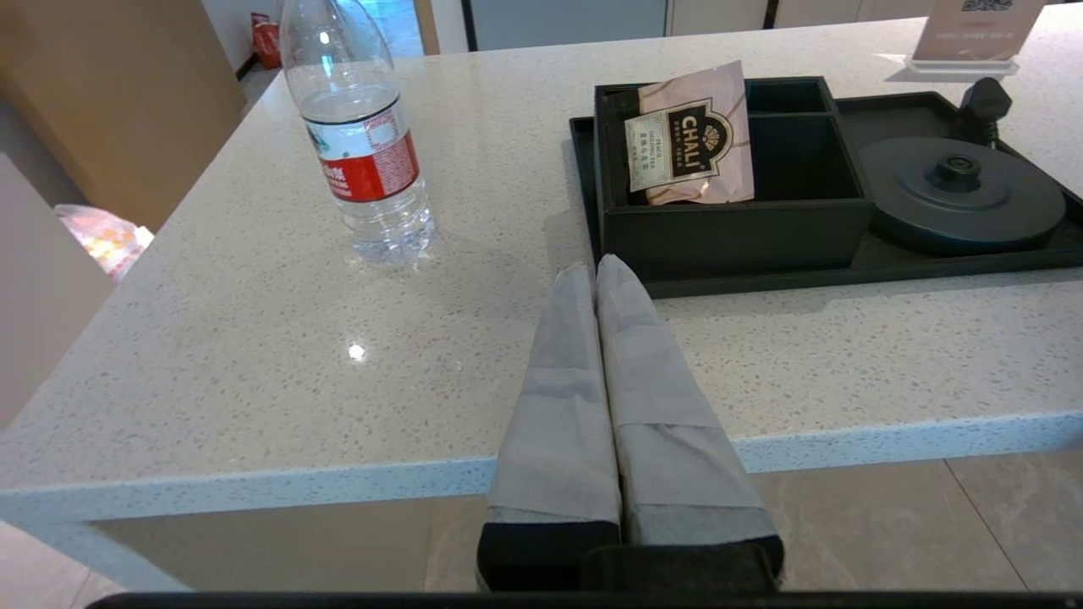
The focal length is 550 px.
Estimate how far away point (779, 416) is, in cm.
30.3
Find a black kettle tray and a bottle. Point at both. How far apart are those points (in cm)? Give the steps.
Black kettle tray: at (911, 115), depth ≈ 51.2 cm
Bottle: at (336, 57), depth ≈ 30.5 cm
Gap across the image ≈ 46.4 cm
Depth gap = 51.2 - 30.5 = 20.7 cm
Distance = √(gap across the image² + depth gap²) = √(46.4² + 20.7²) = 50.8 cm
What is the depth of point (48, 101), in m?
1.493
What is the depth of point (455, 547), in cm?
105.8
